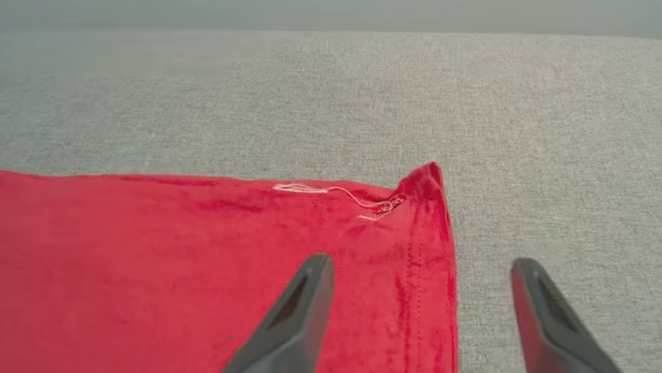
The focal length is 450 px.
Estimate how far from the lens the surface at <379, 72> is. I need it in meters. The depth is 0.292 m.
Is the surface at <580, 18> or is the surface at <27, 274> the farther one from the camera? The more distant is the surface at <580, 18>.
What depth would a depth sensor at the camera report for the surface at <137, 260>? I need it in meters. Around 0.197 m.
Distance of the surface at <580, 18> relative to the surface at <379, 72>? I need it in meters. Roughly 0.310 m in a straight line.
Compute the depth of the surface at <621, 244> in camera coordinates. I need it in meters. Depth: 0.185 m.
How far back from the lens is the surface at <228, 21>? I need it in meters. Roughly 0.554 m.
